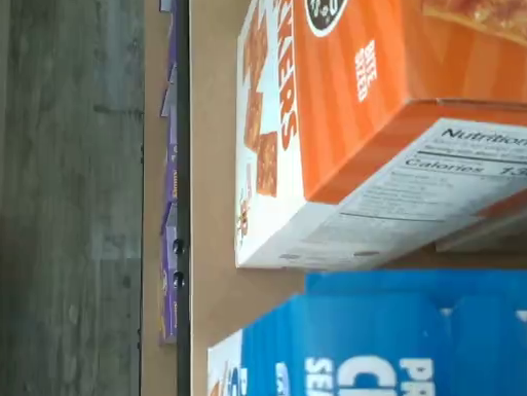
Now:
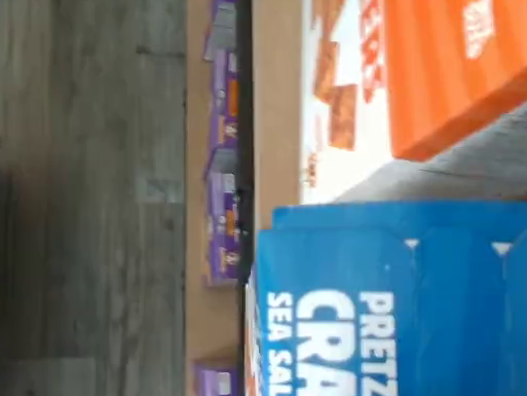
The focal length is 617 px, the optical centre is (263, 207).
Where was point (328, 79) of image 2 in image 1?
[255, 128]
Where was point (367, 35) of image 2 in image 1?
[283, 85]
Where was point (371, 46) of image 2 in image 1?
[287, 95]
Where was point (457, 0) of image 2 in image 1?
[350, 48]
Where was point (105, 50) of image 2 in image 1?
[62, 108]
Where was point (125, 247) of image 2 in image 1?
[80, 305]
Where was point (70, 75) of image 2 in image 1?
[26, 132]
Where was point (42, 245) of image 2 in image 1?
out of view
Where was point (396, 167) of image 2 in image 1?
[311, 210]
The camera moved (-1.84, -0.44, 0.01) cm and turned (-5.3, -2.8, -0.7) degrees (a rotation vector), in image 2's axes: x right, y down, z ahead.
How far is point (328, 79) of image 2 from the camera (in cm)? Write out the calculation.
Match in image 1: (255, 128)
Lens distortion: small
With the camera's turn undone = (255, 128) rotated by (5.3, 2.8, 0.7) degrees = (287, 69)
Shift in x = 287 - 328 = -41 px
Pixels from centre = 287 - 263 = 24 px
Depth = (focal length * move right - pixels from centre * move ahead) / shift = (617 * (-1.84) - 24 * 0.01) / (-41) = (-1135.28 - 0.24) / (-41) = -1135.52 / (-41) = 27.7 cm
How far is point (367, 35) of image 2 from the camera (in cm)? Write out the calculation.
Match in image 1: (283, 85)
Lens distortion: small
With the camera's turn undone = (283, 85) rotated by (5.3, 2.8, 0.7) degrees = (316, 24)
Shift in x = 316 - 367 = -51 px
Pixels from centre = 316 - 263 = 53 px
Depth = (focal length * move right - pixels from centre * move ahead) / shift = (617 * (-1.84) - 53 * 0.01) / (-51) = (-1135.28 - 0.53) / (-51) = -1135.81 / (-51) = 22.3 cm
